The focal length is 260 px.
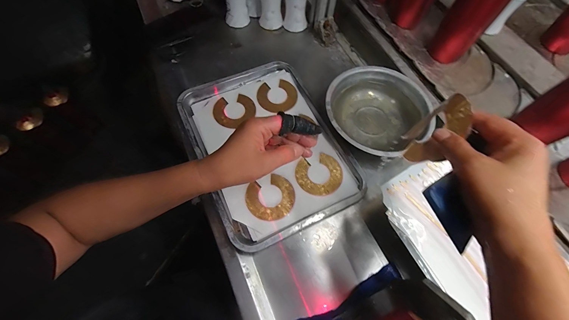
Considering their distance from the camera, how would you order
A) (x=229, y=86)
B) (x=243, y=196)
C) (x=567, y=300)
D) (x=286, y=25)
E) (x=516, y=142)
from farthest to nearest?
(x=286, y=25)
(x=229, y=86)
(x=243, y=196)
(x=516, y=142)
(x=567, y=300)

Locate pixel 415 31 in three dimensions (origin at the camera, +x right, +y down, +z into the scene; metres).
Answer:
(0.319, -0.314, 0.626)

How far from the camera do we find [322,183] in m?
0.461

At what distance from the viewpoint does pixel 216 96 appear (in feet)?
1.757

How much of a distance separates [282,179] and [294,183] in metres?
0.022

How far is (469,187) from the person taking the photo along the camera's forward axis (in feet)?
0.684

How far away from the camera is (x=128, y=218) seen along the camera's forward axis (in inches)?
12.60

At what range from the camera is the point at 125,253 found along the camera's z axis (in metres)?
1.214

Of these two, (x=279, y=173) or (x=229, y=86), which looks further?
(x=229, y=86)

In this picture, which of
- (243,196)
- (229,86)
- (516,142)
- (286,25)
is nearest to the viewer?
(516,142)

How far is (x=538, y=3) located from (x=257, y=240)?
0.924m

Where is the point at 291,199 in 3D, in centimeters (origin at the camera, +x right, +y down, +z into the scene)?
(1.3, 6.9, 44.3)

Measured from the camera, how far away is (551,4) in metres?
0.668

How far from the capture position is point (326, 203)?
1.429 ft

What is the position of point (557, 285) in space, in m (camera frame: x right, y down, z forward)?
(0.177, 0.081, 0.166)

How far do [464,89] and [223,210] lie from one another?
0.553 metres

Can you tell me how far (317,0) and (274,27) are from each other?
124 mm

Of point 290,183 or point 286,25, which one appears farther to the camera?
point 286,25

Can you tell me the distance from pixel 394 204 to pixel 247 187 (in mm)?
241

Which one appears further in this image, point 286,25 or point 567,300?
point 286,25

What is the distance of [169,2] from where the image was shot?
2.168ft

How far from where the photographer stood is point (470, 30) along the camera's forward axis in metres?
0.510
